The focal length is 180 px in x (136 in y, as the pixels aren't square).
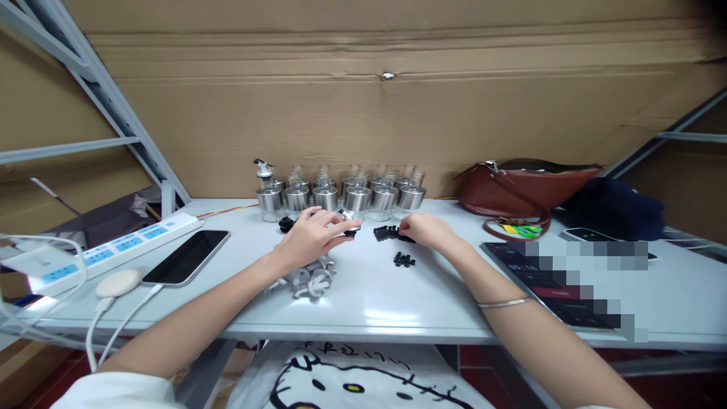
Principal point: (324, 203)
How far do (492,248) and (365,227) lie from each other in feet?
0.78

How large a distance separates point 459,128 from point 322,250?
1.461 ft

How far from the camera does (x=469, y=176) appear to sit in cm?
43.0

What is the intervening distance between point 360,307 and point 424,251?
178 mm

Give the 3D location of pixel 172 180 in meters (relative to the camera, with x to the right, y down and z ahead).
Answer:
(-0.421, -0.083, 0.497)

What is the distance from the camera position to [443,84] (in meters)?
0.34

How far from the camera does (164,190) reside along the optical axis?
495mm

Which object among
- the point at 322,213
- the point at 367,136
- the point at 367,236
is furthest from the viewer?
the point at 367,136

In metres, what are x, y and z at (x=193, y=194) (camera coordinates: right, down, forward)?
(-0.402, -0.035, 0.550)

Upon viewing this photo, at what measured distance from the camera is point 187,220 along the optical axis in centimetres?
40.6

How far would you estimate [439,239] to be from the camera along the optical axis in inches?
10.47

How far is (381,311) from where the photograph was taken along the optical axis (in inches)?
9.54

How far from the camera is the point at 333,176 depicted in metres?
0.49

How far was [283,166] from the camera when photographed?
47.1cm

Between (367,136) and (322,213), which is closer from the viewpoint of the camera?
(322,213)

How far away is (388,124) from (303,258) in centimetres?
40.7

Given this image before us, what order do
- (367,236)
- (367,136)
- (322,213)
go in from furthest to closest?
(367,136)
(367,236)
(322,213)

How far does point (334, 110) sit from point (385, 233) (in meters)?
0.37

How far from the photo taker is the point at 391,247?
1.149 ft

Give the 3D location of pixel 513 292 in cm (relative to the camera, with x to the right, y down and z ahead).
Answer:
(22.0, 13.7, 20.9)

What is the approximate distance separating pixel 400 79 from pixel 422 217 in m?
0.35

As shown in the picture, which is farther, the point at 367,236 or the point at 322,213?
the point at 367,236
